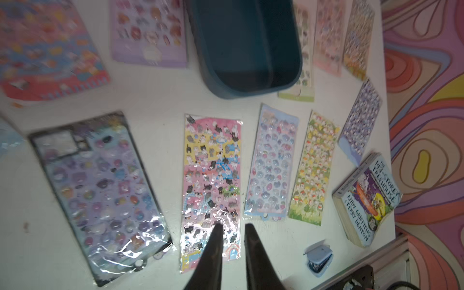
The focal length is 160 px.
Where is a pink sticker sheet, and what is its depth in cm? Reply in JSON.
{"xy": [213, 143], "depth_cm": 26.5}
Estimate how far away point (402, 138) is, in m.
0.515
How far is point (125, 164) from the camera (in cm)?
21.7
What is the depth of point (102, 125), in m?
0.208
